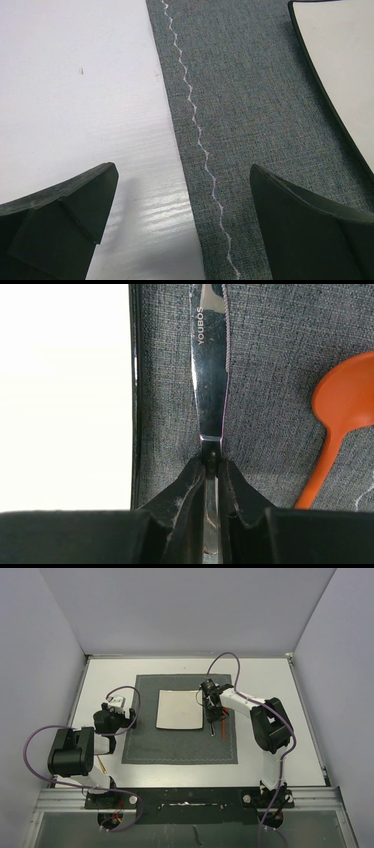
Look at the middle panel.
Gripper aimed at the orange plastic spoon @ (362, 393), within 3.3 centimetres? Return a boolean.
false
